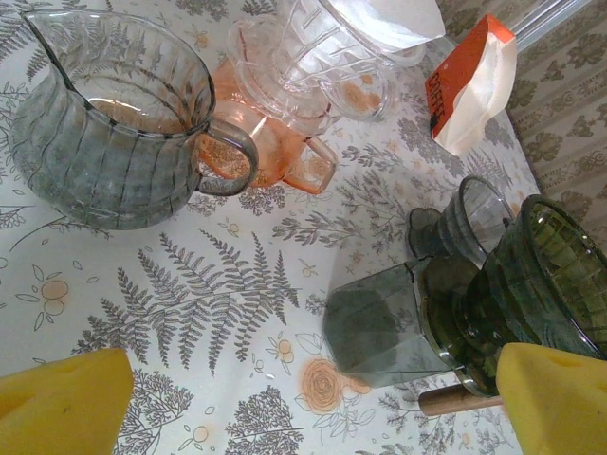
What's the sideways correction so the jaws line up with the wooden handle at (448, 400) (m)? To line the gripper up with the wooden handle at (448, 400), it needs to move 0.113m right.
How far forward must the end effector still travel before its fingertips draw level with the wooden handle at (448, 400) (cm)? The along-axis distance from the fingertips to the wooden handle at (448, 400) works out to 13.9cm.
